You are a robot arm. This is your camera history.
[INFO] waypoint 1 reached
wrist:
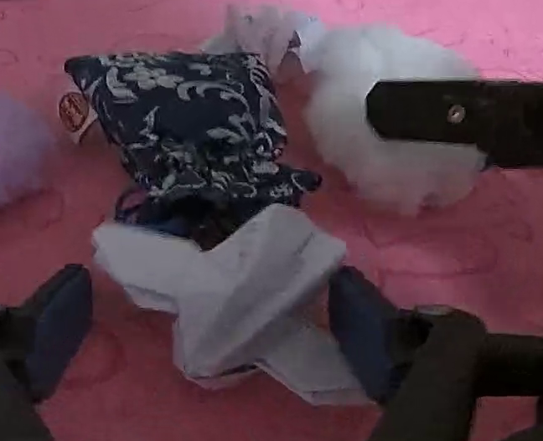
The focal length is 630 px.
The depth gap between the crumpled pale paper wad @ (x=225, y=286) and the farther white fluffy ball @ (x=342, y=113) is 0.069 m.
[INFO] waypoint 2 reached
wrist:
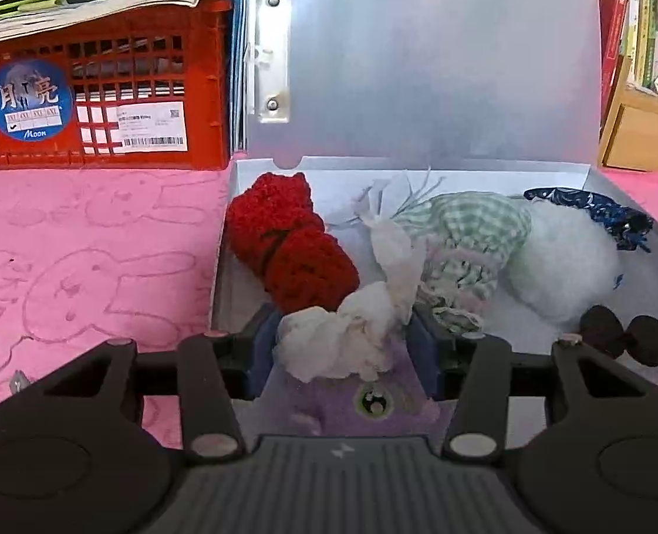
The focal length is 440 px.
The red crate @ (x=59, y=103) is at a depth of 0.307 m.
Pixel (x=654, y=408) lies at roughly 0.060 m from the camera.
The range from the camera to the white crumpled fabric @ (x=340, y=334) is 0.136 m.
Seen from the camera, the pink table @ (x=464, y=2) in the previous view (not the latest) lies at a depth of 0.445 m.
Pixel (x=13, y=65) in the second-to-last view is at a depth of 0.256 m.
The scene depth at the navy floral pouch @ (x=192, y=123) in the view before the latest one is 0.189 m.
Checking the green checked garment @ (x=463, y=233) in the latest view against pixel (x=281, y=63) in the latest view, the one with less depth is the green checked garment @ (x=463, y=233) in the latest view.
